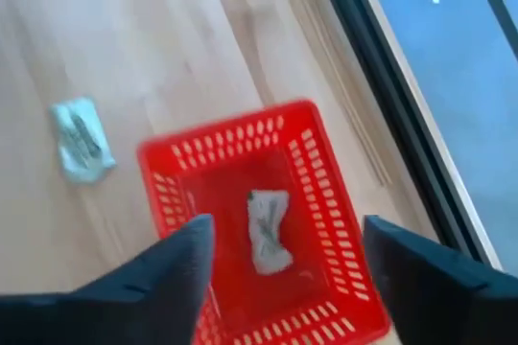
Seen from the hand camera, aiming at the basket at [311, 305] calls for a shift down.
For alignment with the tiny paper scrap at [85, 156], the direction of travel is left.
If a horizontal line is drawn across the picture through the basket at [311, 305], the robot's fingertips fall above it.
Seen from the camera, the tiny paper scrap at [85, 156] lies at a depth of 9 inches.
